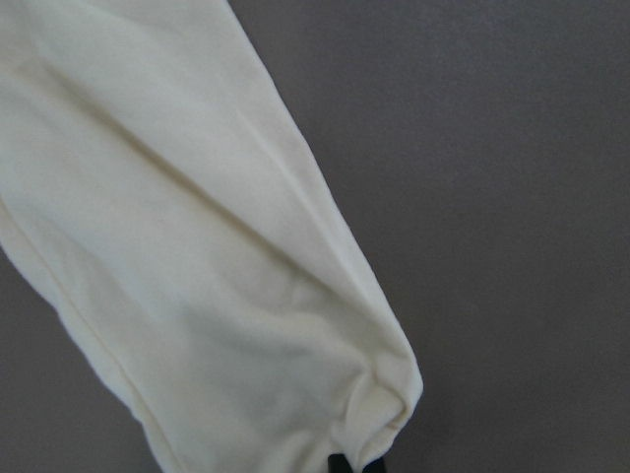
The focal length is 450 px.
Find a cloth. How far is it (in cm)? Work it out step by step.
Pixel: (171, 217)
Opposite edges: (50, 303), (316, 166)
Apparent size = √((316 - 50)² + (303 - 166)²) = 299 px
True size ≈ 10.8 cm
Distance from the camera = focal length × true size / apparent size = 450 × 10.8 / 299 = 16.3 cm
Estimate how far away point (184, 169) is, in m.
0.157
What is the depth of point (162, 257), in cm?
15.7
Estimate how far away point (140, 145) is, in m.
0.158
